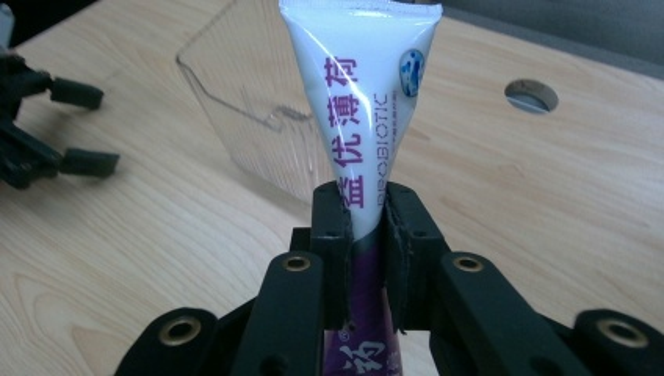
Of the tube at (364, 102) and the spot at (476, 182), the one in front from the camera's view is the tube at (364, 102).
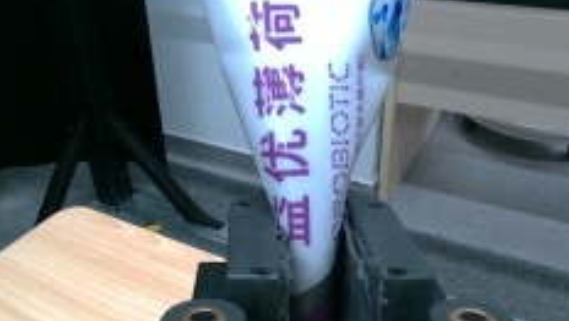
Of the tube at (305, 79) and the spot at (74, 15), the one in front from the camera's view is the tube at (305, 79).
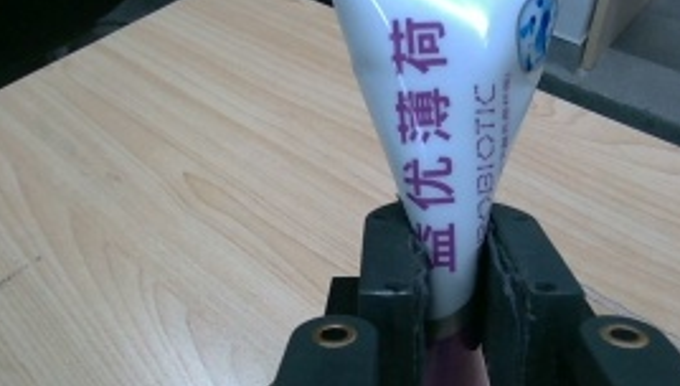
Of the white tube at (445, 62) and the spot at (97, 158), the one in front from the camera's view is the white tube at (445, 62).
